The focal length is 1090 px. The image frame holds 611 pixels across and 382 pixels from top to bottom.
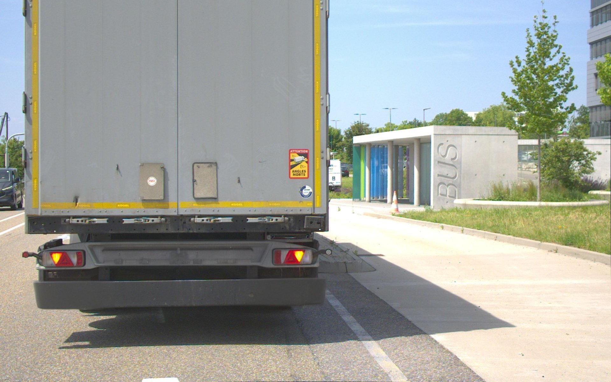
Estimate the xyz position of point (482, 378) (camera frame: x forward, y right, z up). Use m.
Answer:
(7.98, 1.31, -1.39)

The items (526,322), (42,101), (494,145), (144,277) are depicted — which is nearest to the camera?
(42,101)

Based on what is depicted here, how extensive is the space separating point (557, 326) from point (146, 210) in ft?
14.6

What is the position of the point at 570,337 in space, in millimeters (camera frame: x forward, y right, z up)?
(10046, 2460, -1380)

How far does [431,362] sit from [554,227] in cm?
1513

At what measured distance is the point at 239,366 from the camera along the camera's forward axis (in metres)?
8.43

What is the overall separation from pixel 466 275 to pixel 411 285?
63.1 inches

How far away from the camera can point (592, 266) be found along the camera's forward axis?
17.2m

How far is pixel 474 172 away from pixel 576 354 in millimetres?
31675

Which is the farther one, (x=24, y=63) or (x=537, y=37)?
(x=537, y=37)

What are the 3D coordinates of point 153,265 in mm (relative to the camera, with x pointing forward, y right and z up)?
(9101, -1251, -647)

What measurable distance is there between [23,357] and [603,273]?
9.77m

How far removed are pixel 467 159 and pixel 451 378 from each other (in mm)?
32904

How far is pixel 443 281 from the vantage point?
49.3ft

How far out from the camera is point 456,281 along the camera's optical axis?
49.2 feet

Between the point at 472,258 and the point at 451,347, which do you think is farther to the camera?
the point at 472,258

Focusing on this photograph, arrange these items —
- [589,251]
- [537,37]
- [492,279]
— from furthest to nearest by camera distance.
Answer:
1. [537,37]
2. [589,251]
3. [492,279]

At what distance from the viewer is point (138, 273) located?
31.5 ft

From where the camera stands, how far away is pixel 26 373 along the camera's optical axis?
27.3ft

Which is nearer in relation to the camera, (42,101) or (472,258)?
(42,101)

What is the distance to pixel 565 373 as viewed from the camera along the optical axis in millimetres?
8250

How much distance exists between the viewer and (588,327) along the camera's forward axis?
35.3ft

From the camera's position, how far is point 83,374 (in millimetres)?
8356
